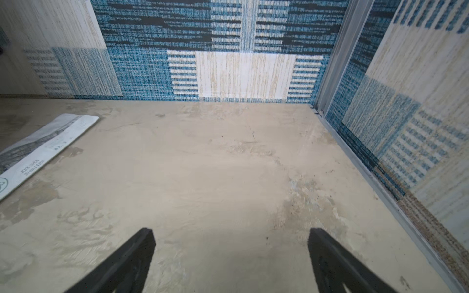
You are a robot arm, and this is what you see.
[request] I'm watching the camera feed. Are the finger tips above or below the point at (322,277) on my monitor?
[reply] Above.
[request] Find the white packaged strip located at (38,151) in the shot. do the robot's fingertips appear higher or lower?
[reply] Lower.
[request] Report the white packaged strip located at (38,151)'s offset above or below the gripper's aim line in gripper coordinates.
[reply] Down by 41 mm.
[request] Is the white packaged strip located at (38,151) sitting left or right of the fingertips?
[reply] Left.
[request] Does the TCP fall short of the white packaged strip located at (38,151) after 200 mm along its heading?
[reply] Nope.
